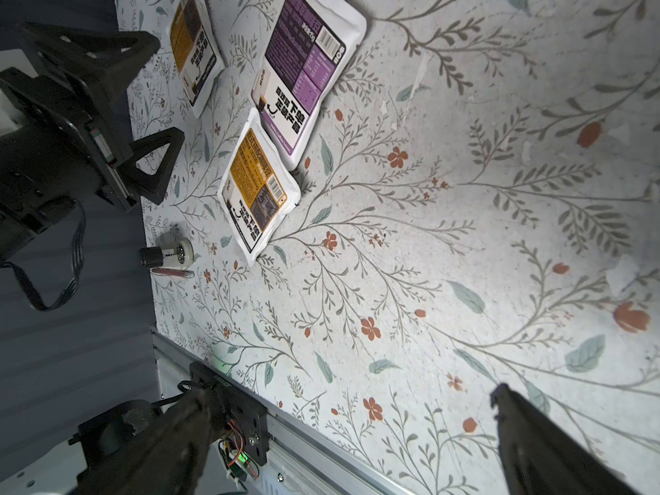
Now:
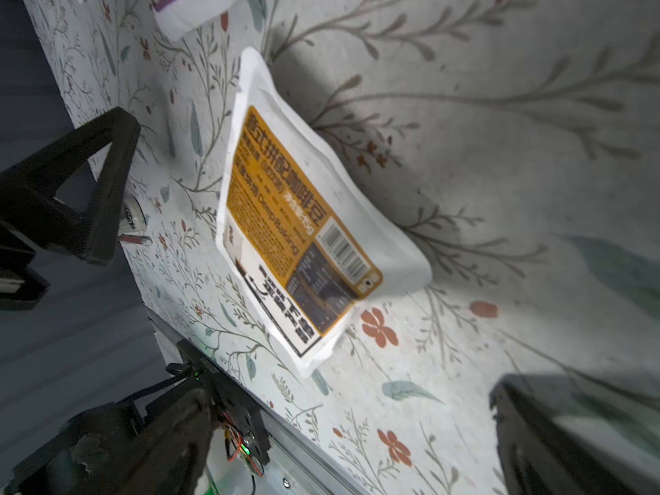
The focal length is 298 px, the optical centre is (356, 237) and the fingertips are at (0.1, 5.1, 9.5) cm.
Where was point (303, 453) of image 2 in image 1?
[302, 443]
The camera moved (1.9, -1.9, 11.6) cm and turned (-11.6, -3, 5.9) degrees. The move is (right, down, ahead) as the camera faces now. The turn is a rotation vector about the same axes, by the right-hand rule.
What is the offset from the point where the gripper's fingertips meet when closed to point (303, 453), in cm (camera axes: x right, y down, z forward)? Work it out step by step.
In image 1: (302, 443)
Lens distortion: small
Without the rotation = (302, 443) rotated by (11.6, 3, -5.9) degrees = (339, 366)
Disparity in y = 366 − 453 = -87 px
Pixels from centre = 366 − 237 = 129 px
Depth = (focal length × move down − pixels from centre × move ahead) / disparity = (298 × (-1.9) − 129 × 11.6) / (-87) = (-566.2 − 1496.4) / (-87) = -2062.6 / (-87) = 23.7 cm
Right of the camera ≈ -4.2 cm
Down from the camera ≈ 16.0 cm
From the fingertips = (right, down, depth) − fingertips = (-4.2, 16.0, 23.7) − (0.1, 5.1, 9.5) = (-4.3, 10.9, 14.2) cm
Would the fingertips close on that exact spot? no
